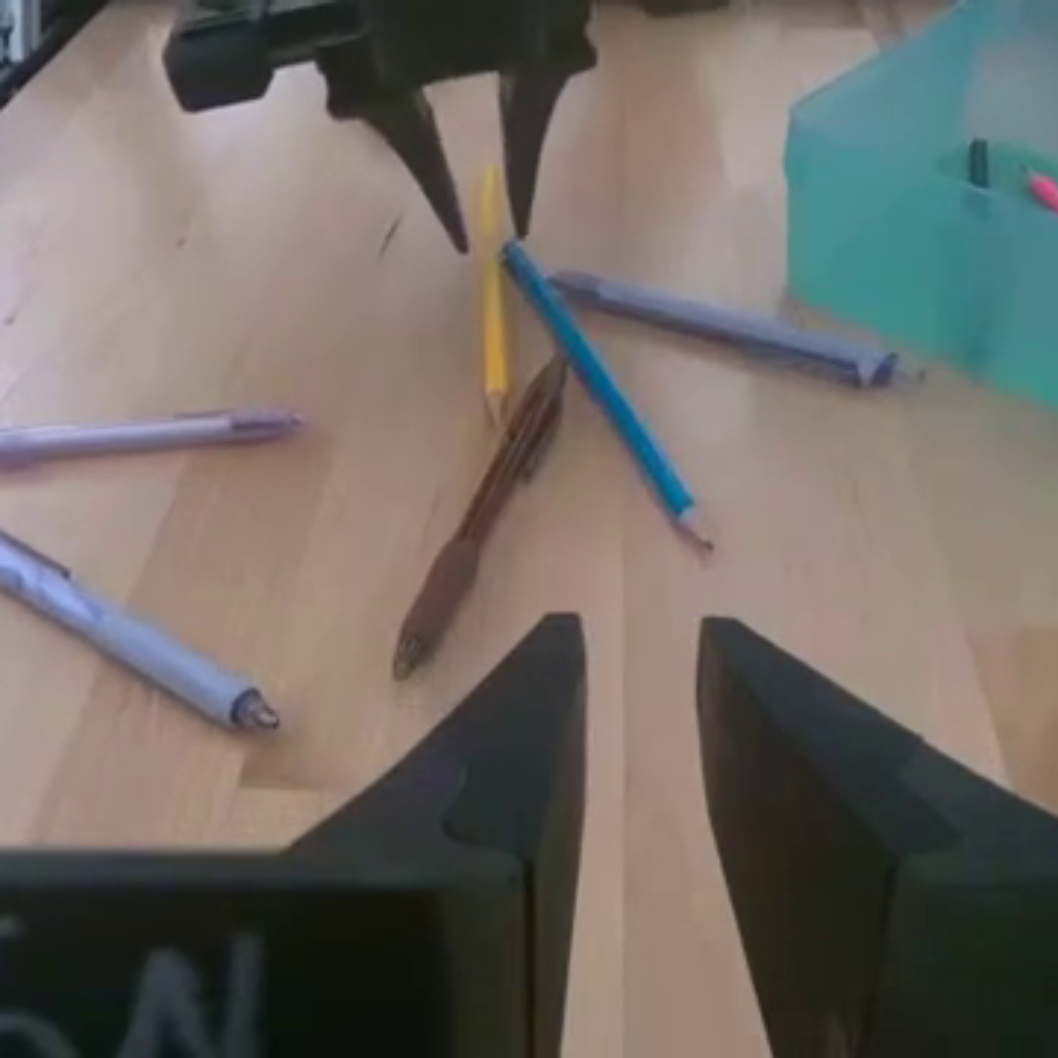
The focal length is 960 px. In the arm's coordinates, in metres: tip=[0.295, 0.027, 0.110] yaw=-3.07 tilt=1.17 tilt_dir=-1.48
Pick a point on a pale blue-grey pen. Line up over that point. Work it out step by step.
Pale blue-grey pen: pixel (780, 342)
Where the gripper would land: (616, 1051)
Error right in the picture ≈ 0.066 m
Error up in the picture ≈ 0.223 m
Picture right, in the arm's axes = (cos(yaw), sin(yaw)) = (cos(-3.07), sin(-3.07)) = (-0.997, -0.072)
Picture up, in the arm's axes = (-sin(yaw), cos(yaw)) = (0.072, -0.997)
Move = error right * picture right + error up * picture up = 0.066 * (-0.997, -0.072) + 0.223 * (0.072, -0.997) = (-0.050, -0.227) m
Goal = tip + move = (0.295, 0.027) + (-0.050, -0.227) = (0.245, -0.200) m
Length of the move = sqrt((-0.050)^2 + (-0.227)^2) = 0.232 m
Lined up before the move (within 0.02 m)? 0.232 >= 0.02, so no
